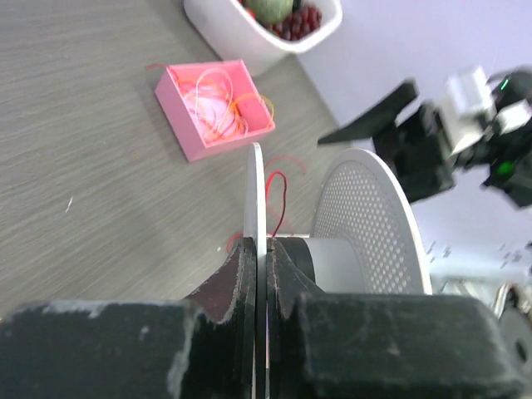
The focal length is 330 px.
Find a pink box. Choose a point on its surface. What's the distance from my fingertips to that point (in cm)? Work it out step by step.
Where the fingertips would meet: at (259, 241), depth ≈ 14.9 cm
Pink box: at (253, 110), depth ≈ 65.6 cm
Ahead = object depth - fingertip depth = 65.6 - 14.9 = 50.7 cm
Right of the fingertips ≈ -2.2 cm
Down from the fingertips ≈ -20.1 cm
Total distance = sqrt(ahead^2 + right^2 + down^2) = sqrt(50.7^2 + (-2.2)^2 + (-20.1)^2) = 54.6 cm
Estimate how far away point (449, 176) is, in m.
0.32
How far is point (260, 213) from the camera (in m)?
0.13
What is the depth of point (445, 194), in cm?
87.1
